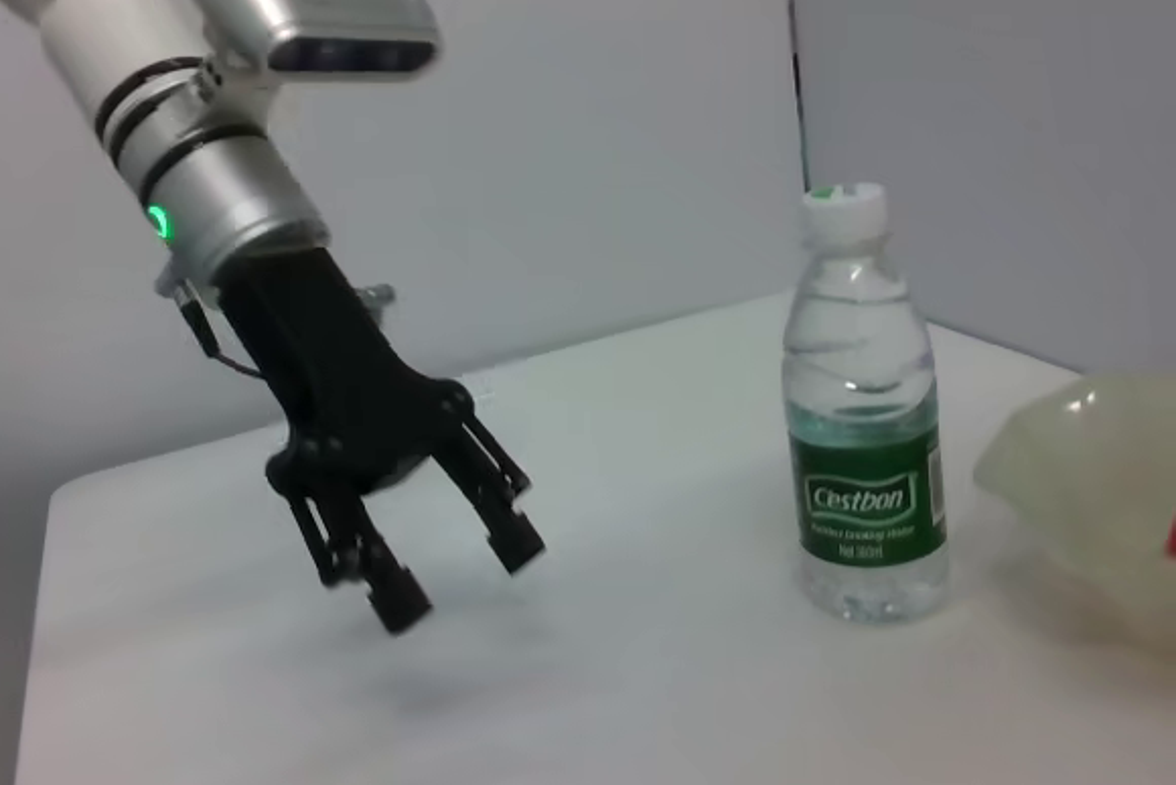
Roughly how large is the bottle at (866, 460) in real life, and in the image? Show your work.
Actual size ≈ 18.2 cm
Edge pixels: (841, 188), (881, 622)
Size in the image = √((881 − 841)² + (622 − 188)²) = 436 px
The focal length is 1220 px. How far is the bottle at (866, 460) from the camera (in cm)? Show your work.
Depth = focal length × actual size ÷ size in the image = 1220 × 18.2 ÷ 436 = 50.9 cm
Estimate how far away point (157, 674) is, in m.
0.575
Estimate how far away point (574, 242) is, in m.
0.929
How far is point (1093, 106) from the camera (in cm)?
66.2
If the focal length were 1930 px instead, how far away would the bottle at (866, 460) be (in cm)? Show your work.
Depth = focal length × actual size ÷ size in the image = 1930 × 18.2 ÷ 436 = 80.6 cm
